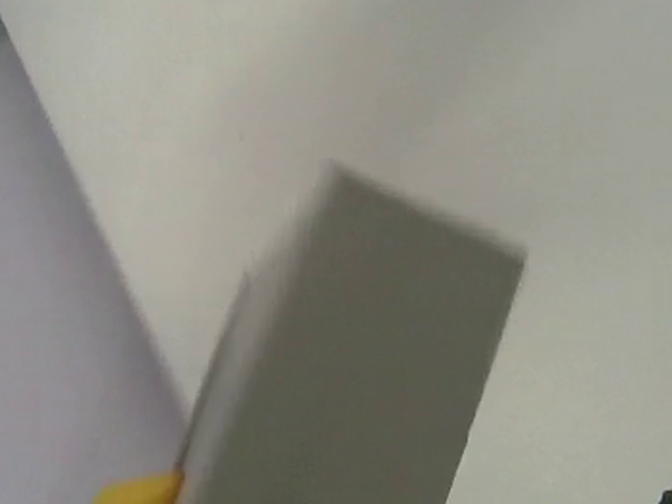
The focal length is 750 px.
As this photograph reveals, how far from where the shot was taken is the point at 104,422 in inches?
28.15

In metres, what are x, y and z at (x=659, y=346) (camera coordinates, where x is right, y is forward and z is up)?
(0.105, 0.249, -0.031)

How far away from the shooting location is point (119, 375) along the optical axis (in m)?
0.74

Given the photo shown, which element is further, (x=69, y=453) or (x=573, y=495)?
(x=69, y=453)

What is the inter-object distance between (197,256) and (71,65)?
21.4 cm

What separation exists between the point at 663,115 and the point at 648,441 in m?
0.12

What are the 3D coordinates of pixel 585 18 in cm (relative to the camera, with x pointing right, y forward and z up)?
(7.3, 22.3, 6.9)

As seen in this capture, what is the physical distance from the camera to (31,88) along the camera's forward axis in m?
0.79

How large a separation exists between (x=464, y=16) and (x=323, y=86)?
0.316 feet

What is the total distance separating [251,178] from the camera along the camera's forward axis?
43.3 cm

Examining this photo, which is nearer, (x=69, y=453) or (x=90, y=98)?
(x=90, y=98)

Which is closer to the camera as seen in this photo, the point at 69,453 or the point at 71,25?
the point at 71,25

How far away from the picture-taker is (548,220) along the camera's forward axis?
26.6 centimetres

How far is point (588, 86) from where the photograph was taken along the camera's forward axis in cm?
23.2

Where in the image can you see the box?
[342, 459]

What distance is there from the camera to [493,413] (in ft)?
1.10

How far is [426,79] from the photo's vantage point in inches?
11.26

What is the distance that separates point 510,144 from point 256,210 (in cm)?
20.9
